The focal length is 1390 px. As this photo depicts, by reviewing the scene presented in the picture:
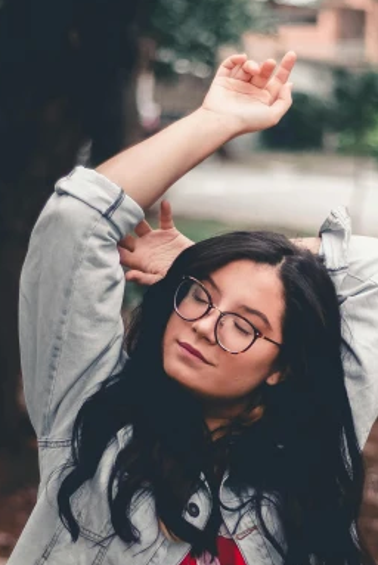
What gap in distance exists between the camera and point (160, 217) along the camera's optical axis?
2607 mm

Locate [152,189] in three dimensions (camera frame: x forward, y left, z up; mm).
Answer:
(2440, 63, 161)

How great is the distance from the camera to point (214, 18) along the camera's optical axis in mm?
18492

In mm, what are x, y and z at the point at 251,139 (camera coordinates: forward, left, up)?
(44697, -2011, 4561)

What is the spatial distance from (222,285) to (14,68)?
5.06m

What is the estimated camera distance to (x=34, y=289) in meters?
2.40

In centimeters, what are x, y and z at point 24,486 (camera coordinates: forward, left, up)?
(733, 87, -108)

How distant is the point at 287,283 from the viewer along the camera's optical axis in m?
2.37

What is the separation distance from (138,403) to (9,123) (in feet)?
16.6

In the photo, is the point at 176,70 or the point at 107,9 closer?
the point at 107,9

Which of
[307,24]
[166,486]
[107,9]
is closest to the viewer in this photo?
[166,486]

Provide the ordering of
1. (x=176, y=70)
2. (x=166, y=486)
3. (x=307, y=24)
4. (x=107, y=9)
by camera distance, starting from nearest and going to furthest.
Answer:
(x=166, y=486)
(x=107, y=9)
(x=176, y=70)
(x=307, y=24)

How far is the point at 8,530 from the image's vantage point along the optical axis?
678cm

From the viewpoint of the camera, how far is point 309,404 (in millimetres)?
2391

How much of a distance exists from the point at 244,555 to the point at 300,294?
45cm

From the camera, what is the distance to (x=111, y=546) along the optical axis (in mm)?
2323

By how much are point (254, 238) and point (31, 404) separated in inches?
19.7

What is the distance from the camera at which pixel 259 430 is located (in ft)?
7.86

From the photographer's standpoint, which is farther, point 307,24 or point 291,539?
point 307,24

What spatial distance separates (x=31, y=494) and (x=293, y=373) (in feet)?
16.6

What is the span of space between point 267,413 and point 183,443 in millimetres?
160

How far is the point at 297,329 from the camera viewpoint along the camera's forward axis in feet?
7.76

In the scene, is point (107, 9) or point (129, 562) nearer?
point (129, 562)
